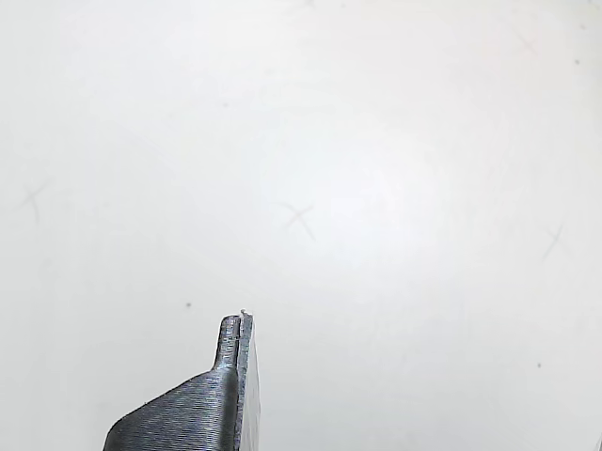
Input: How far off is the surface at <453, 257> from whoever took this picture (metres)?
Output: 0.241 m.
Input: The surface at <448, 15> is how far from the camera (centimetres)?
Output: 29.2 cm.
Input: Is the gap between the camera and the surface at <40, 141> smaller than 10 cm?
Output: No.
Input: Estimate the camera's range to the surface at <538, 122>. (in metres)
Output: 0.272 m.
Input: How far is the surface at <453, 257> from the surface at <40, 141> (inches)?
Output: 6.7 in.
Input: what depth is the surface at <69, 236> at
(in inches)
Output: 8.9 in.
